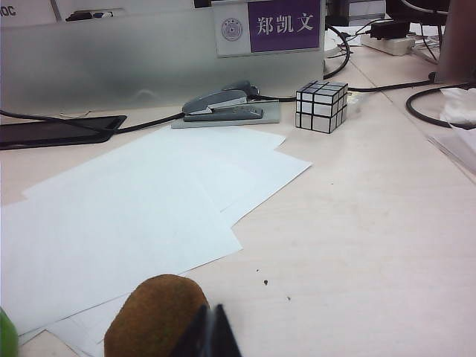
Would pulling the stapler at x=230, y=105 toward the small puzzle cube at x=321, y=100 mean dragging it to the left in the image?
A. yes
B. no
B
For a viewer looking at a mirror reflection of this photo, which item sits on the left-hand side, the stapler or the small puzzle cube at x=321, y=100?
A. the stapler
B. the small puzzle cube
B
